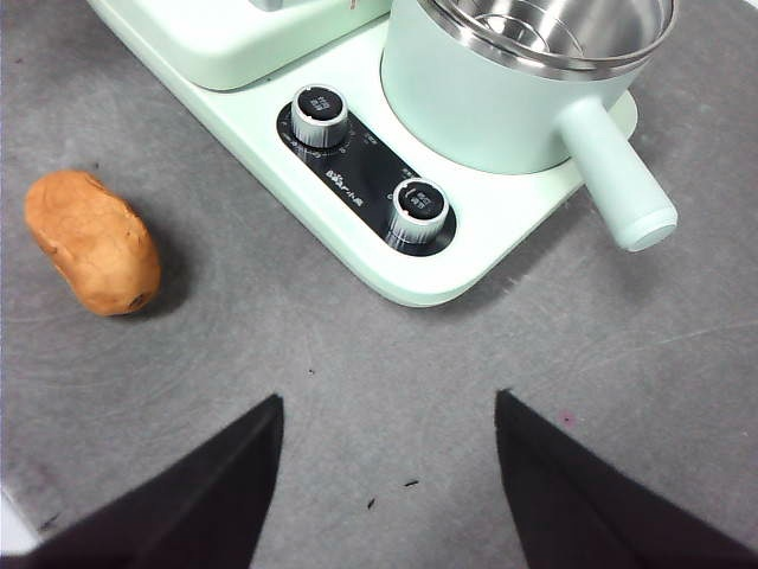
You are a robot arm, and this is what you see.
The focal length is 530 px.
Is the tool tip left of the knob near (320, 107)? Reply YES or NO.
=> NO.
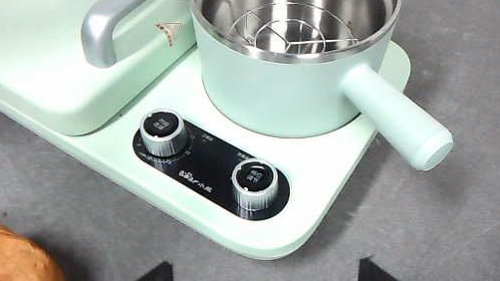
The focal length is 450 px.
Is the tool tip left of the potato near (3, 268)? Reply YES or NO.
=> NO.
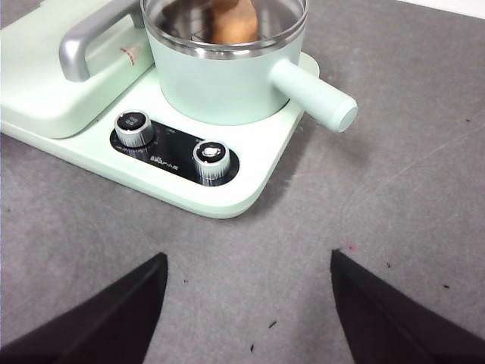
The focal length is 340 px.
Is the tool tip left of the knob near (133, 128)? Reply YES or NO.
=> NO.
